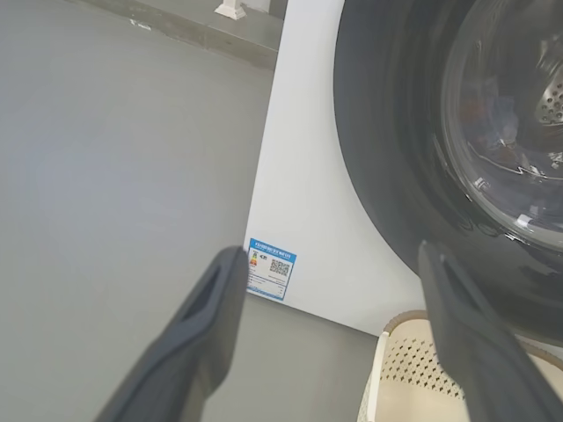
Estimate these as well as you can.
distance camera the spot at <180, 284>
62.6 cm, roughly.
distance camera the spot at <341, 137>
41.2 cm, roughly.
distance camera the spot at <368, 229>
51.0 cm, roughly.
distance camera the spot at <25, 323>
54.7 cm, roughly.
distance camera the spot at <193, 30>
110.5 cm, roughly.
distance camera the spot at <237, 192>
78.7 cm, roughly.
